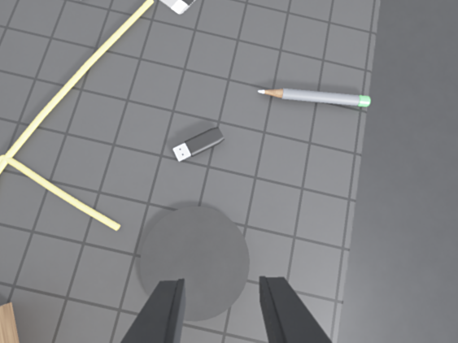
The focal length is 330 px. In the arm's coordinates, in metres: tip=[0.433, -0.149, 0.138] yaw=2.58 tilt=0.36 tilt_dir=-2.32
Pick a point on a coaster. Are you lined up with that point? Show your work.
Coaster: pixel (198, 259)
Going straight down, the gripper lands at: (207, 251)
Error right in the image ≈ -0.008 m
Error up in the image ≈ -0.006 m
Image right, in the arm's axes = (cos(yaw), sin(yaw)) = (cos(2.58), sin(2.58)) = (-0.846, 0.533)
Image up, in the arm's axes = (-sin(yaw), cos(yaw)) = (-0.533, -0.846)
Move = error right · image right + error up · image up = -0.008 · (-0.846, 0.533) + (-0.006) · (-0.533, -0.846) = (0.010, 0.001) m
Goal = tip + move = (0.433, -0.149) + (0.010, 0.001) = (0.443, -0.148) m
Distance to move = √(0.010² + 0.001²) = 0.010 m
Lined up (within 0.02 m)? 0.010 < 0.02, so yes
